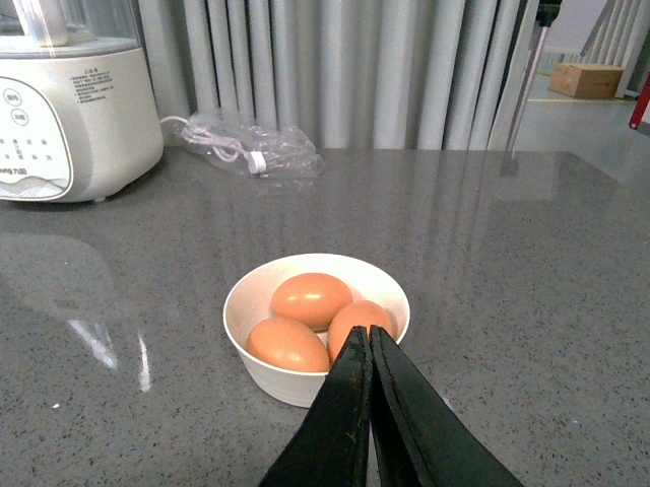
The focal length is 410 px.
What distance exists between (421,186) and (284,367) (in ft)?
1.31

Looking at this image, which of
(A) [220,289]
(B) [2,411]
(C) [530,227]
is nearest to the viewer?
(B) [2,411]

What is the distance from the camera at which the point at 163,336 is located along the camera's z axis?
301mm

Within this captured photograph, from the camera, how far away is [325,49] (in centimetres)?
63.5

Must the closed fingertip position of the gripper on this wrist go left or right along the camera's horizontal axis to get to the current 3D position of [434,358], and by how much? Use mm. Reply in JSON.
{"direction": "right", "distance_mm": 68}

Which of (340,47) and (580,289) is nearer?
(580,289)

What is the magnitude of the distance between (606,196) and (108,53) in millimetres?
642

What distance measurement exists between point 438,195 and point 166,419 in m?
0.42

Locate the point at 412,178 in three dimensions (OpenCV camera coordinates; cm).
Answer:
(12.6, -10.2, 58.6)

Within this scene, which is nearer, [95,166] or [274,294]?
[274,294]

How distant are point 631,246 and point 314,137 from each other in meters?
0.49

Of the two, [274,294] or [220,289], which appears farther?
[220,289]

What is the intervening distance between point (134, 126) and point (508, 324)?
0.47m

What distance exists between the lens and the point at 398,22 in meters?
0.60

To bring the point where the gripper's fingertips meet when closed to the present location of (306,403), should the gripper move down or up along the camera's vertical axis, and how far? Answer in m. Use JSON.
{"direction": "down", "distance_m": 0.069}

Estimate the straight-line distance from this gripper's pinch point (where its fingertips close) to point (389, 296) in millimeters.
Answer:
187

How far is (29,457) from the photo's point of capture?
221 mm

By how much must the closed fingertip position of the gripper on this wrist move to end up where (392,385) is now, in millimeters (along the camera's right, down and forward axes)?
(5, 4, -23)

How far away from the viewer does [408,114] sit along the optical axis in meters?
0.70

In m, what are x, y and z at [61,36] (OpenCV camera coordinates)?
(-0.275, -0.221, 0.416)

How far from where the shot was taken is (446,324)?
31.5 cm

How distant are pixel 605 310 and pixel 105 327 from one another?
1.319ft

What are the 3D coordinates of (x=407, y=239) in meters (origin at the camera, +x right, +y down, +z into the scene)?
(0.087, -0.009, 0.430)

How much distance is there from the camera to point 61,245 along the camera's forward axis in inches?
16.28

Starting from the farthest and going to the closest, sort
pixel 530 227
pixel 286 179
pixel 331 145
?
pixel 331 145
pixel 286 179
pixel 530 227

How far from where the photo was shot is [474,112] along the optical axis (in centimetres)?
68.1

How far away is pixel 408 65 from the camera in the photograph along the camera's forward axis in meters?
0.63
